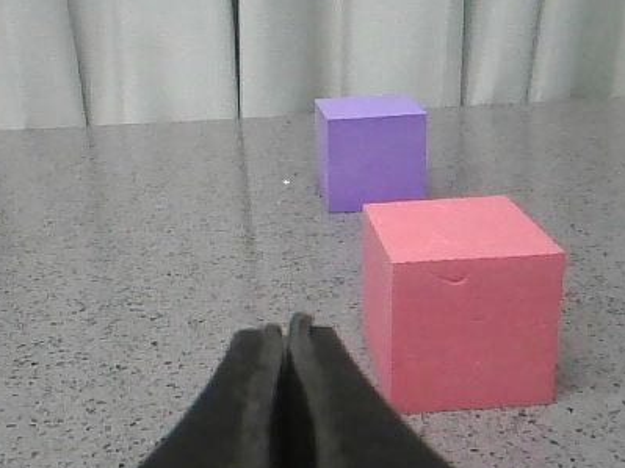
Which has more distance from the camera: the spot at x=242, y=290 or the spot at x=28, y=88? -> the spot at x=28, y=88
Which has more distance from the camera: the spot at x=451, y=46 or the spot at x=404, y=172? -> the spot at x=451, y=46
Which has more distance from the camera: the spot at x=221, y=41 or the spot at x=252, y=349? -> the spot at x=221, y=41
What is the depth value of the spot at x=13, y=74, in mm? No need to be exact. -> 685 mm
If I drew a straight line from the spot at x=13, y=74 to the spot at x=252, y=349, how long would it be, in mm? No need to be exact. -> 652 mm
